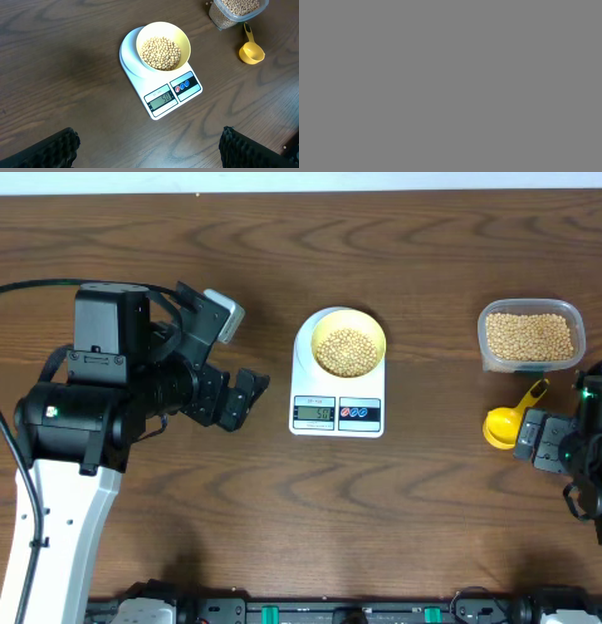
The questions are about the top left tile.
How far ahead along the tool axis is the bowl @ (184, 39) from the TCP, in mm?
Roughly 284 mm.

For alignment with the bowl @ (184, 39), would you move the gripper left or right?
Right.

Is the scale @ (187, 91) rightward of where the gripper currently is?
Yes.

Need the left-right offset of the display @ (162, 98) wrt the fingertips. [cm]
Right 2.7 cm.

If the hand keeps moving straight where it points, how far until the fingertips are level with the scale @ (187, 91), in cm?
Roughly 26.0 cm.

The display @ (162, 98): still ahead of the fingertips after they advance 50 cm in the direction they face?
No.

